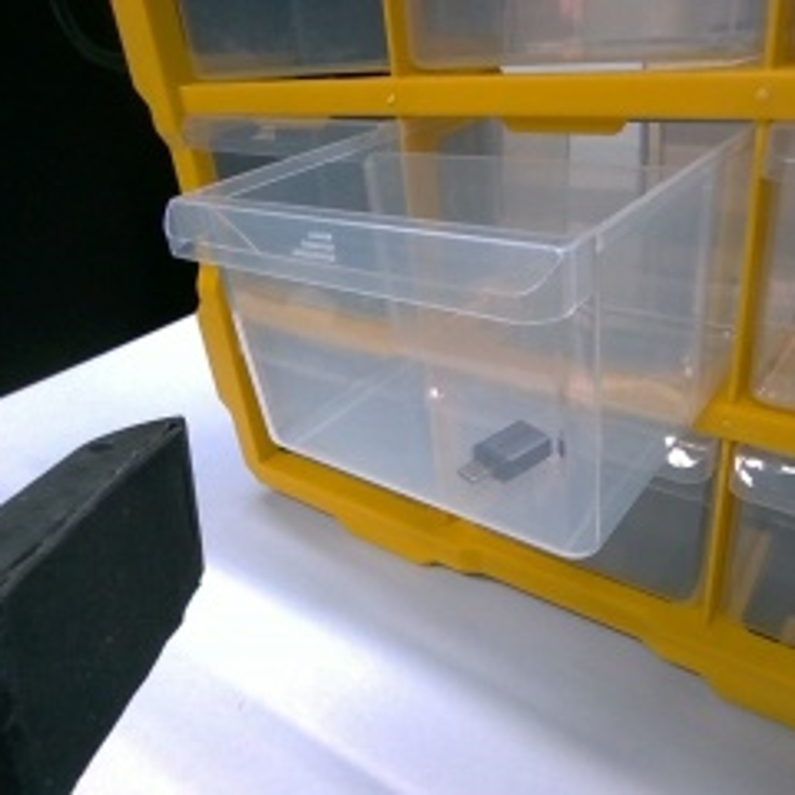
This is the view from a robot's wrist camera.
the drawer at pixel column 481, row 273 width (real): 14 cm
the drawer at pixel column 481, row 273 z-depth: 13 cm
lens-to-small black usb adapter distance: 17 cm
